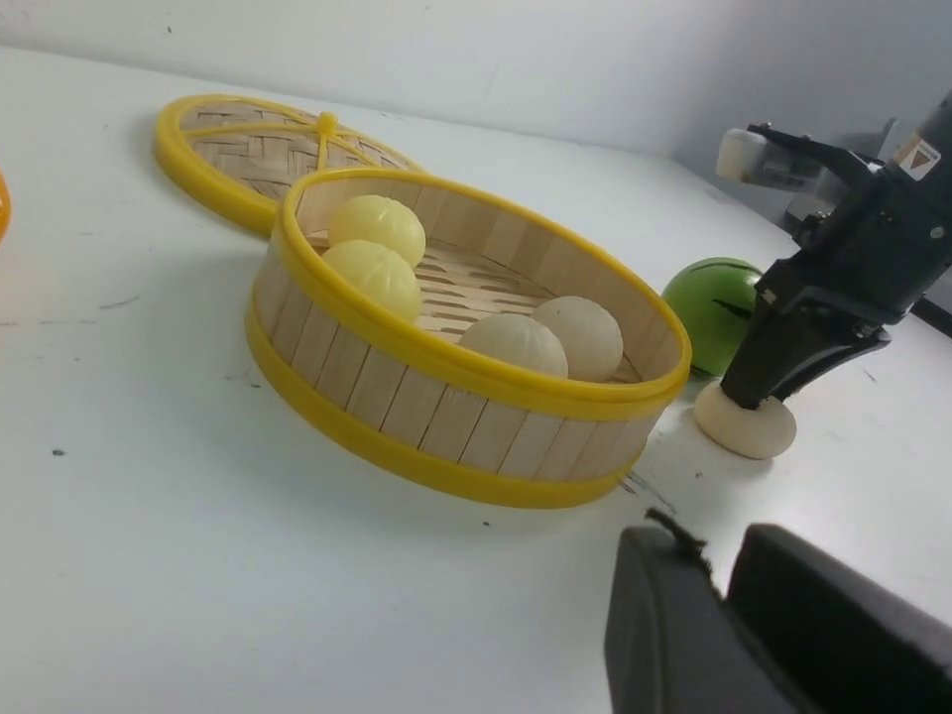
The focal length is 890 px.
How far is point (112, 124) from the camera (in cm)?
62.1
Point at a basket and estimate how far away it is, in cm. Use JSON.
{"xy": [506, 434], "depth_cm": 37.8}
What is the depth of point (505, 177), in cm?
84.0
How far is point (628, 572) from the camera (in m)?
0.109
